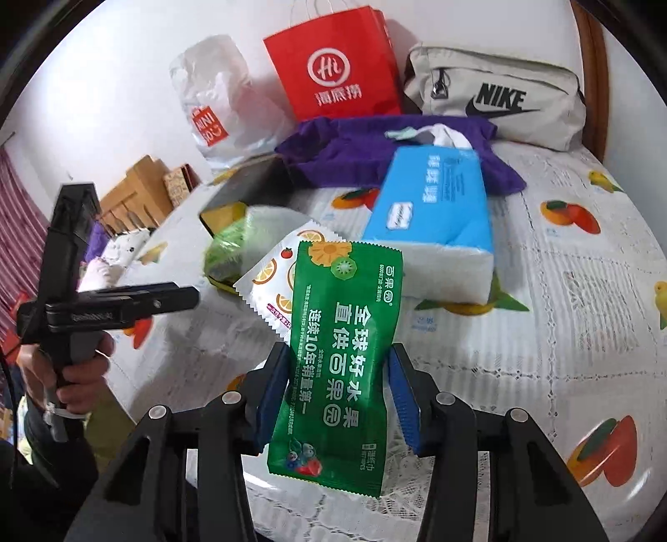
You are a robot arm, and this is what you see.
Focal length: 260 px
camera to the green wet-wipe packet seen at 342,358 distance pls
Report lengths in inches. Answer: Approximately 4.2 inches.
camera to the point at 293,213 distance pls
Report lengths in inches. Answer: Approximately 8.5 inches.
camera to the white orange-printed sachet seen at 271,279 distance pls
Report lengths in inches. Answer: Approximately 5.3 inches.
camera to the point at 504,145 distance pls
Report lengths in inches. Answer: Approximately 12.2 inches.
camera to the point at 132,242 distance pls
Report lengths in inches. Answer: Approximately 39.2 inches.
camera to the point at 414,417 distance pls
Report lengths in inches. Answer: Approximately 2.8 inches.
